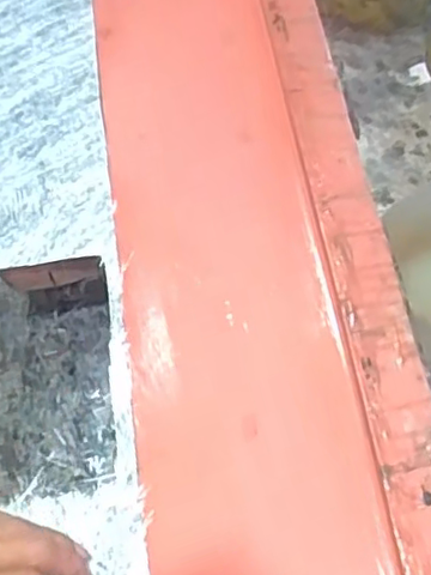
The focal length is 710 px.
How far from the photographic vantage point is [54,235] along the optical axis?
538 mm

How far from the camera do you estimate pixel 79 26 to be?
63.6 cm

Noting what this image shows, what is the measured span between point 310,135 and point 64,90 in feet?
0.674

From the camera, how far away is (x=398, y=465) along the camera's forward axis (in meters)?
0.436

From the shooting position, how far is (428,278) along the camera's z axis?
677 mm

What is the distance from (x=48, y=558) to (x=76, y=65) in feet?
1.314

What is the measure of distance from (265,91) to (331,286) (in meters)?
0.179

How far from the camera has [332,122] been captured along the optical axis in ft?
1.848

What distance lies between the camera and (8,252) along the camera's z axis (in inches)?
21.15

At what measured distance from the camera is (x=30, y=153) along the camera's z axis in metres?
0.578

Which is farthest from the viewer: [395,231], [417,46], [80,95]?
[417,46]

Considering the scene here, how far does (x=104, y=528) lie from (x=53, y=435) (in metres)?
0.183

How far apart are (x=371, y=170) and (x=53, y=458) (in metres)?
0.426

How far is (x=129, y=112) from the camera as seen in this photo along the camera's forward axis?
583mm

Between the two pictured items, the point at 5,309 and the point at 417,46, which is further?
the point at 5,309

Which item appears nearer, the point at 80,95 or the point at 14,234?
the point at 14,234

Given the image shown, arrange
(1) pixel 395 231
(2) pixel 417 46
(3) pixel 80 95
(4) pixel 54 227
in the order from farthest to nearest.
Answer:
1. (2) pixel 417 46
2. (1) pixel 395 231
3. (3) pixel 80 95
4. (4) pixel 54 227

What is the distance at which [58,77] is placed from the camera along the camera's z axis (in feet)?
2.000

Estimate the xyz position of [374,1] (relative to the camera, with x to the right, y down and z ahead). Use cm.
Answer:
(19.3, -34.7, 87.0)

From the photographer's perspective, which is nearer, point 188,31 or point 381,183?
point 188,31

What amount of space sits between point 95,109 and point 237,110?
0.114m

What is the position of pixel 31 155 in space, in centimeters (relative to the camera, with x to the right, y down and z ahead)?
(-14.2, -10.3, 57.7)

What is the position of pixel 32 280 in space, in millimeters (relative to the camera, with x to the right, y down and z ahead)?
(-139, -5, 563)
